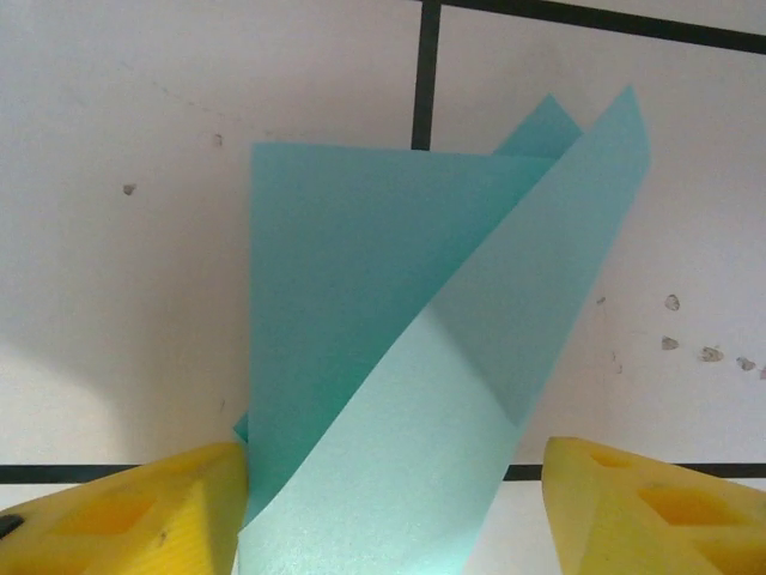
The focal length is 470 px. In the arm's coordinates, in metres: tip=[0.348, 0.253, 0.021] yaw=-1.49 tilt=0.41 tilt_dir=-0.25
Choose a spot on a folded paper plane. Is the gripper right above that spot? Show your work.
Folded paper plane: pixel (395, 361)
Spot straight below the gripper: (391, 461)
Error right in the image ≈ 0.002 m
Error up in the image ≈ 0.020 m
Image right, in the arm's axes = (cos(yaw), sin(yaw)) = (cos(-1.49), sin(-1.49)) = (0.081, -0.997)
Image up, in the arm's axes = (-sin(yaw), cos(yaw)) = (0.997, 0.081)
Move = error right × image right + error up × image up = 0.002 × (0.081, -0.997) + 0.020 × (0.997, 0.081) = (0.020, 0.000) m
New position = tip + move = (0.348, 0.253) + (0.020, 0.000) = (0.368, 0.253) m
Length of the move = √(0.020² + 0.000²) = 0.02000 m
Lined up (within 0.02 m)? 0.02000 ≥ 0.02, so no
